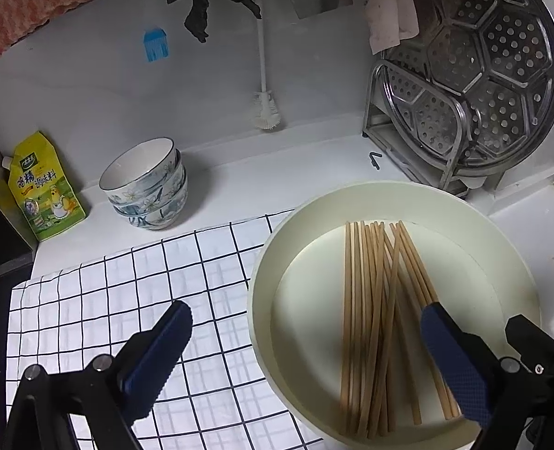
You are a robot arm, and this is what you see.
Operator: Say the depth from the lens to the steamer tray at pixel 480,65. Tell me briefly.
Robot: Looks like 0.23 meters.
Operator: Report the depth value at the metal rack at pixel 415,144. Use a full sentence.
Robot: The camera is 0.38 meters from the metal rack at pixel 415,144.
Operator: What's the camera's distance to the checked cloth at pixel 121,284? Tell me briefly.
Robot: 0.33 meters.
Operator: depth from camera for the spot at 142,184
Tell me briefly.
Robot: 0.31 meters, roughly.
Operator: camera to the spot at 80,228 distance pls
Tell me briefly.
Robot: Somewhere near 0.41 meters.
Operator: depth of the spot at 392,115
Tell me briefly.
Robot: Estimated at 0.41 meters.
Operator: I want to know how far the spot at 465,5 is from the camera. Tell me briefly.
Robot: The depth is 0.21 meters.
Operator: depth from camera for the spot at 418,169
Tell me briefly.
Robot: Around 0.40 meters.
